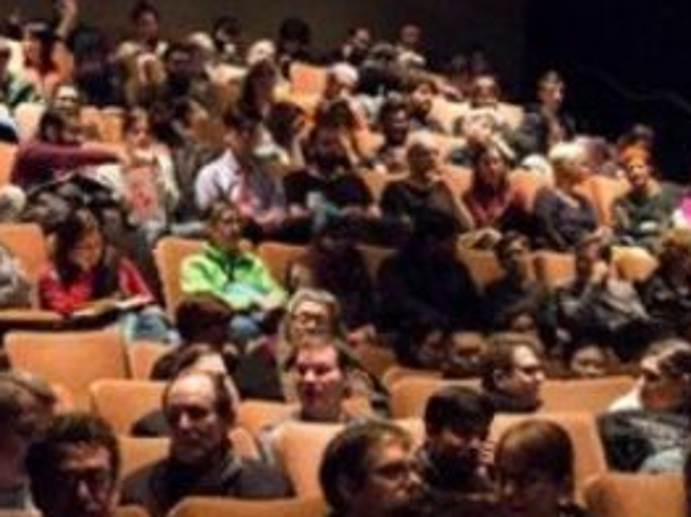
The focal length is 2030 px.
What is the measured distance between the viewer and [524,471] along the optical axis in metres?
3.42

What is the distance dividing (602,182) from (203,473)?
5.26m

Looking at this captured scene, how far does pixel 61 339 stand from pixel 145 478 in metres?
1.70

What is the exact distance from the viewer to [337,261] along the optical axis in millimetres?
7074

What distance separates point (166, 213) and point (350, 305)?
2.89 ft

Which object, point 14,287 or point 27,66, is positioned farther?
point 27,66

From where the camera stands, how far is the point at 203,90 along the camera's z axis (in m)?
8.94

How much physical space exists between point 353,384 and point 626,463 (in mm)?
1058

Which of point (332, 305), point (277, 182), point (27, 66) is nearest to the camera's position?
point (332, 305)

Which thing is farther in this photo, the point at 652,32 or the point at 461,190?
the point at 652,32

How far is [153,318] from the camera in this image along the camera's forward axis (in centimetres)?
624

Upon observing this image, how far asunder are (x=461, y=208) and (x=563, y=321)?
1.16m

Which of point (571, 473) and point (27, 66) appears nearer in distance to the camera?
point (571, 473)

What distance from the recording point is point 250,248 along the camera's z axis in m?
6.92

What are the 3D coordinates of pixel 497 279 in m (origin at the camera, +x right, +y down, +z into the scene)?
(0.55, 0.08, 7.27)

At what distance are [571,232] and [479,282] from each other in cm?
98

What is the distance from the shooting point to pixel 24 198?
7068 mm

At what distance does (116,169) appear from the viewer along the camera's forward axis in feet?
24.3

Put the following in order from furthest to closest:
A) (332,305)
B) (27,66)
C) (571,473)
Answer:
(27,66) → (332,305) → (571,473)

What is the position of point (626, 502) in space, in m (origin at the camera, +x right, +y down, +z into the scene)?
(0.52, 0.45, 3.74)

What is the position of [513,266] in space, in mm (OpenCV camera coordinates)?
(610, 28, 7340)

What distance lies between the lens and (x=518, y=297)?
721cm

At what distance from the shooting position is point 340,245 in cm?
711
